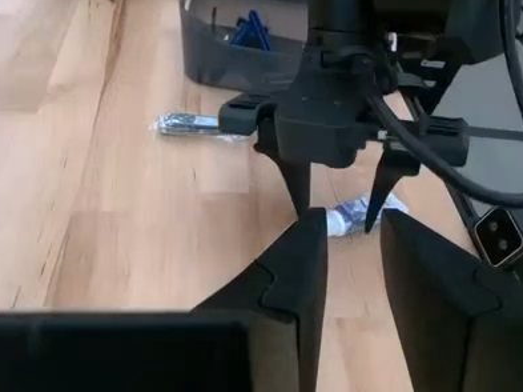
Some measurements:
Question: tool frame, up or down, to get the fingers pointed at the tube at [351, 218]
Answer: Down

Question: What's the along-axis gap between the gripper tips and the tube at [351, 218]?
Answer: About 223 mm

